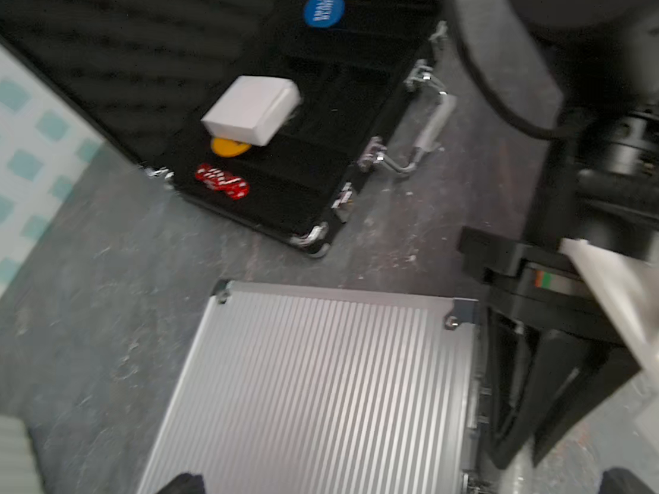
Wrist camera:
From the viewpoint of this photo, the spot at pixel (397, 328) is 0.24 meters away.
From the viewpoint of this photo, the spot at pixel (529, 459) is 0.17 meters away.
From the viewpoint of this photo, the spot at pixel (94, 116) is 0.39 meters away.
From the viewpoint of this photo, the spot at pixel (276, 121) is 0.43 meters away.
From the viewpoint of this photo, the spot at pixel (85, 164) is 0.66 meters away.
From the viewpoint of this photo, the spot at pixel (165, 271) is 0.45 meters away.
